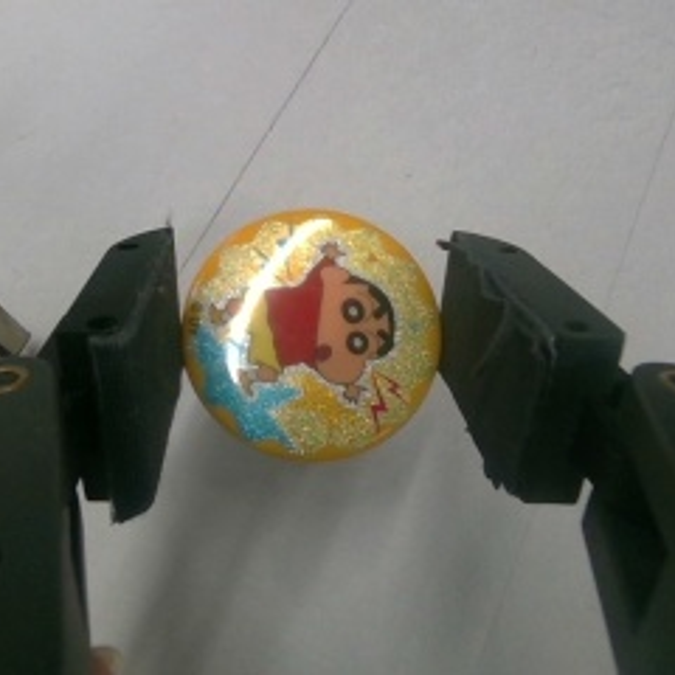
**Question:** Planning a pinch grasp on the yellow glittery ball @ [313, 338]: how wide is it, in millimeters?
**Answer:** roughly 39 mm

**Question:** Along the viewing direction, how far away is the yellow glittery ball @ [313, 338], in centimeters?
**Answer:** roughly 9.3 cm

